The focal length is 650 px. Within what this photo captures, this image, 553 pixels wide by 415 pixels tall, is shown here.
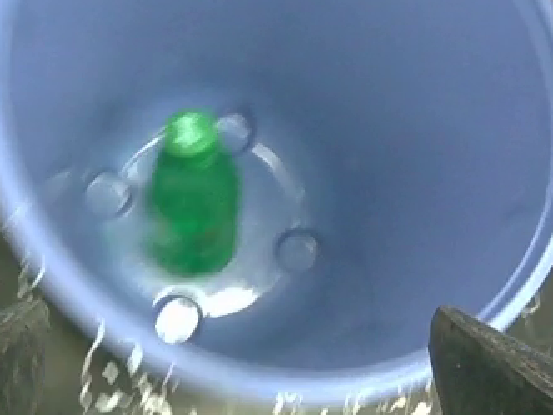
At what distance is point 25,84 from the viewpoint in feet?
0.869

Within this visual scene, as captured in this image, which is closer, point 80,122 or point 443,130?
point 443,130

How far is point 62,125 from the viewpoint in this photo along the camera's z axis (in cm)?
36.1

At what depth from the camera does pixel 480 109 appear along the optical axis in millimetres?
334

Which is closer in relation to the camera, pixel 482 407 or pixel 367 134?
pixel 482 407

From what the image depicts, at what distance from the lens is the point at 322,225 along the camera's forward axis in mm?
501

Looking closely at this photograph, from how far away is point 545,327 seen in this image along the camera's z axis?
0.567 meters

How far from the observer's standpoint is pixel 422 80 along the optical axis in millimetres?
369

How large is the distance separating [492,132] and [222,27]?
7.23 inches

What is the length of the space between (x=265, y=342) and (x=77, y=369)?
0.141 meters

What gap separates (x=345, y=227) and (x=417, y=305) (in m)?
0.152

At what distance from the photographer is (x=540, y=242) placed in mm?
271

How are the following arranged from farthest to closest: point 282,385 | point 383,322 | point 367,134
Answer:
point 367,134 → point 383,322 → point 282,385

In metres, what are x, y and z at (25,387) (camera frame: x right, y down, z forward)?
(-0.053, 0.038, 0.133)

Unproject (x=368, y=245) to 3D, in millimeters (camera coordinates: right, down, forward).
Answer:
(59, 25, 423)

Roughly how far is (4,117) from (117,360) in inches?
11.29

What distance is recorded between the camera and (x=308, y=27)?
0.403m

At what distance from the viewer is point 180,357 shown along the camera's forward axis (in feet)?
0.721

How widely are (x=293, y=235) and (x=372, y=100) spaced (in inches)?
5.57

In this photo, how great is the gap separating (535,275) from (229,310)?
0.274m

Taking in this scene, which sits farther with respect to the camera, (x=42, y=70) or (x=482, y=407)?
(x=42, y=70)

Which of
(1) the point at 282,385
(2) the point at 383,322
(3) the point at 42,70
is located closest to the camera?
(1) the point at 282,385

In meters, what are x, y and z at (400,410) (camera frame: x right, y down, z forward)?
(0.099, 0.162, 0.517)
